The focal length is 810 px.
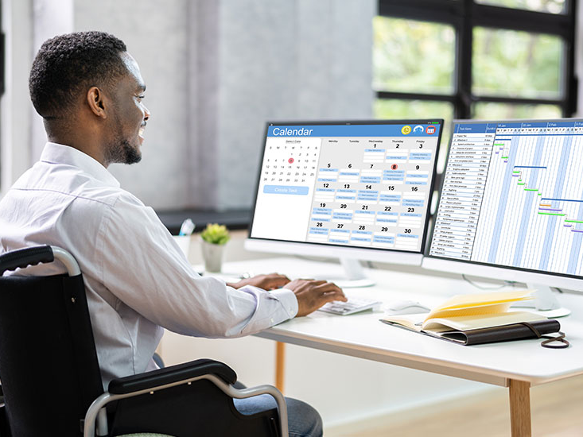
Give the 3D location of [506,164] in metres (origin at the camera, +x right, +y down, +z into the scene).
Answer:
(0.49, -0.12, 1.83)

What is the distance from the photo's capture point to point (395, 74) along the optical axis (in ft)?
13.9

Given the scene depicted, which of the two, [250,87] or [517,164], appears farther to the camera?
[250,87]

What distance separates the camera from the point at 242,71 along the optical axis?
10.4 feet

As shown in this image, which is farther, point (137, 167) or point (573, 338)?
point (137, 167)

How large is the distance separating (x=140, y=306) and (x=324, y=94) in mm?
2083

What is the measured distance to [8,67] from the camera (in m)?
2.87

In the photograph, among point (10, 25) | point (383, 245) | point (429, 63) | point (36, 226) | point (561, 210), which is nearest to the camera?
point (36, 226)

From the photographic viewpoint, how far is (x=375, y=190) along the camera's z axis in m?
2.05

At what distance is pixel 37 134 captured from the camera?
2.85 meters

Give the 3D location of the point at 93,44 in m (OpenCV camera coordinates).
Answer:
(-0.36, -0.32, 1.48)

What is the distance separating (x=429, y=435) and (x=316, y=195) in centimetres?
127

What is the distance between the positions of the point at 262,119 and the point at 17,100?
92cm

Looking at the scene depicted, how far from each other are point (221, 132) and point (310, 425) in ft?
5.60

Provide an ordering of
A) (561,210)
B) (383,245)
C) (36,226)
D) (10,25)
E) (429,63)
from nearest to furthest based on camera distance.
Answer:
(36,226) < (561,210) < (383,245) < (10,25) < (429,63)

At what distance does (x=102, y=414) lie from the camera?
131cm

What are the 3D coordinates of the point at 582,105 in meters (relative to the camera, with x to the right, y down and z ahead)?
(1.83, -0.71, 5.07)

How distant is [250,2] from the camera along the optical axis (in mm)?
3149

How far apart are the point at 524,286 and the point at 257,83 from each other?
1.44 meters

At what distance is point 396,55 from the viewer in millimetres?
4247

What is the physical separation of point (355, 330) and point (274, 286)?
12.9 inches

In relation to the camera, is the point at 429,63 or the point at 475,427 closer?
the point at 475,427

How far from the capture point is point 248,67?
3.18 metres
